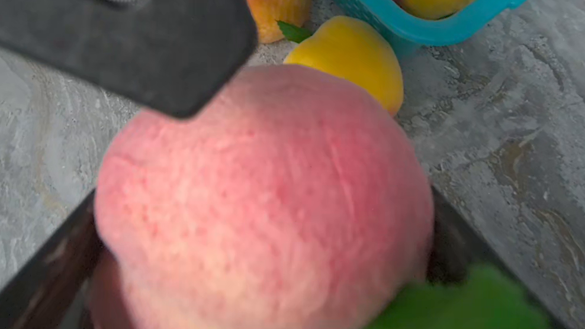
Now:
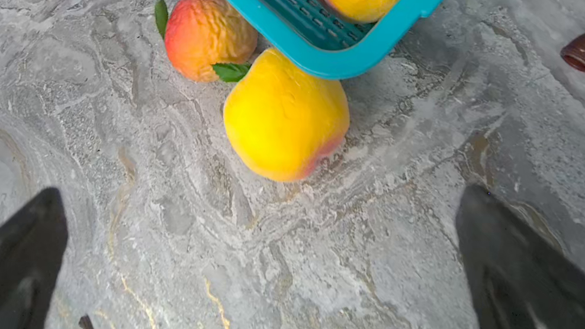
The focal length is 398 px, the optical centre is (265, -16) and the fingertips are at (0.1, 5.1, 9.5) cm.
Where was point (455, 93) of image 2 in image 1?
[494, 102]
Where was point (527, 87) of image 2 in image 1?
[561, 110]
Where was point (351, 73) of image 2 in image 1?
[439, 40]
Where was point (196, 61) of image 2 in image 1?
[260, 13]
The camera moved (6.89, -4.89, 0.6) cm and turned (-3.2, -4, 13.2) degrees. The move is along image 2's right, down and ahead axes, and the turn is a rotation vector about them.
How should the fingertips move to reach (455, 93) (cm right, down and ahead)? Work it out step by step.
Match in image 1: (494, 102)
Lens distortion: small
Corrected for the turn = (494, 102) rotated by (3.2, 4, -13.2) degrees = (549, 23)
Disparity in x = 549 - 455 = 94 px
Pixels from centre = 549 - 265 = 284 px
Depth = (focal length * move right - pixels from centre * move ahead) / disparity = (398 * 6.89 - 284 * 0.6) / 94 = (2742.22 - 170.4) / 94 = 2571.82 / 94 = 27.4 cm
Right of the camera ≈ 13.1 cm
Down from the camera ≈ 7.0 cm
From the fingertips = (right, down, depth) - fingertips = (13.1, 7.0, 27.4) - (0.1, 5.1, 9.5) = (13.0, 1.9, 17.9) cm
Between the fingers? no
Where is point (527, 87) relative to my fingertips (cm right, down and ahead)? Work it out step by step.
Match in image 1: (561, 110)
Lens distortion: small
Corrected for the turn = (561, 110) rotated by (3.2, 4, -13.2) degrees = (623, 16)
Disparity in x = 623 - 527 = 96 px
Pixels from centre = 623 - 265 = 358 px
Depth = (focal length * move right - pixels from centre * move ahead) / disparity = (398 * 6.89 - 358 * 0.6) / 96 = (2742.22 - 214.8) / 96 = 2527.42 / 96 = 26.3 cm
Right of the camera ≈ 17.4 cm
Down from the camera ≈ 6.4 cm
From the fingertips = (right, down, depth) - fingertips = (17.4, 6.4, 26.3) - (0.1, 5.1, 9.5) = (17.3, 1.3, 16.8) cm
Between the fingers? no
